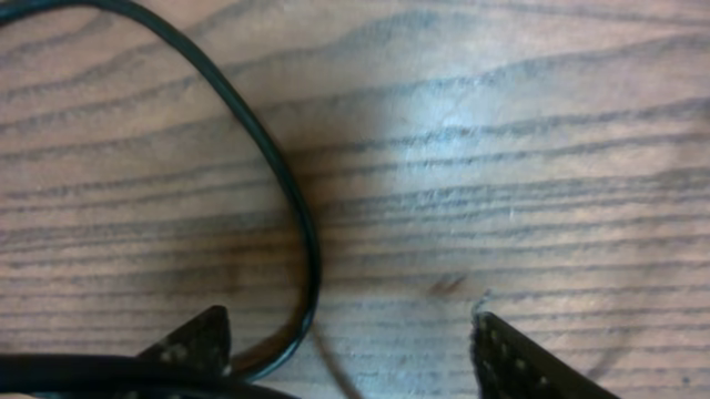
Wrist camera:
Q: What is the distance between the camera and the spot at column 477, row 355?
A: Looks like 3.7 in.
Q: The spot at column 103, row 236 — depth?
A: Approximately 4.4 in.
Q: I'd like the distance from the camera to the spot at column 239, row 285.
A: Around 4.4 in.
